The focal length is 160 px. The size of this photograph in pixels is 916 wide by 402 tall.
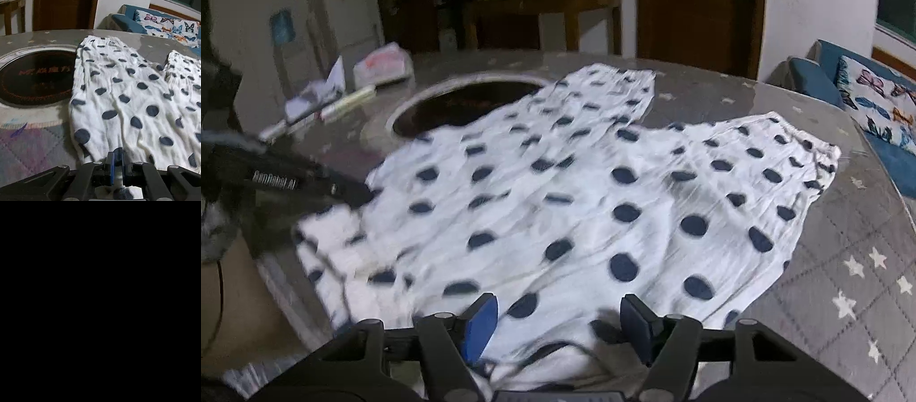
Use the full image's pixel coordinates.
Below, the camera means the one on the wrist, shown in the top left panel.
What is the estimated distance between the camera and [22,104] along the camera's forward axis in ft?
0.772

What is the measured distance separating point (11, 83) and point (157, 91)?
0.909 ft

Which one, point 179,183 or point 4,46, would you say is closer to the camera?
point 179,183

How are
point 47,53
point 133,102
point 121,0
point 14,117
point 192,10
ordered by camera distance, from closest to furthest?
point 14,117 < point 133,102 < point 47,53 < point 121,0 < point 192,10

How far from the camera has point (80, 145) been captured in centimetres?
17.7

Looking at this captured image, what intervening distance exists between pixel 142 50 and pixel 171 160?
40.5 cm

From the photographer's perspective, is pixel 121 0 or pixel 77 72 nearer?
pixel 77 72

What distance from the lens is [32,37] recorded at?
19.73 inches

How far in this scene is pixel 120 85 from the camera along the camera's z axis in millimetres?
286

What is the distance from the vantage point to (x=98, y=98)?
25.1cm

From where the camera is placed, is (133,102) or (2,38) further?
(2,38)

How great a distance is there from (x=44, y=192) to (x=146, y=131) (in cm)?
16.4

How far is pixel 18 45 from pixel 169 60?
1.518 ft

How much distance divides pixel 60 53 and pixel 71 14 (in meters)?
2.123

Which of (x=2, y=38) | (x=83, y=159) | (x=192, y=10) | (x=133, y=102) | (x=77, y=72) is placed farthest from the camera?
(x=192, y=10)

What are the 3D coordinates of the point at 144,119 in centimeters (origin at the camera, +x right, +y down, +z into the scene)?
(6.2, 2.6, 21.9)

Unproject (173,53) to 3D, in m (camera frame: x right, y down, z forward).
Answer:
(0.247, -0.168, 0.497)

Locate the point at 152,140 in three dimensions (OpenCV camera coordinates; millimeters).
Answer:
(65, 50, 188)

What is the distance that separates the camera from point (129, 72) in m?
0.327

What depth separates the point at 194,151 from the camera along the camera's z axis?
0.600 ft

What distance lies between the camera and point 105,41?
0.478m

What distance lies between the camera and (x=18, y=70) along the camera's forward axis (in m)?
0.319

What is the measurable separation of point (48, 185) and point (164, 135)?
172mm
